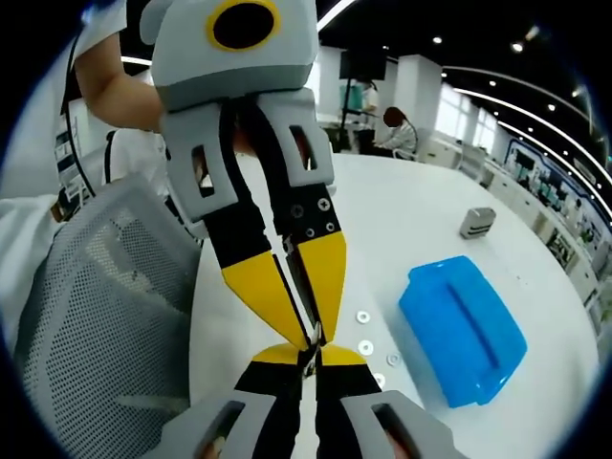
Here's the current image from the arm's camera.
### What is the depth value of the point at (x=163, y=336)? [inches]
6.3 in.

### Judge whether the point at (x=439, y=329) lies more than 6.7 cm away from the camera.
Yep.

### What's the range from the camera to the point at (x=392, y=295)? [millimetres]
232 mm.

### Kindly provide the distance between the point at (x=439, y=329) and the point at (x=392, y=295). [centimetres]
8.4 cm.

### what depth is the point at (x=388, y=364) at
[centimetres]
16.5 cm.

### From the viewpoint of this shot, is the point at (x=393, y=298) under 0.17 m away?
Nope.

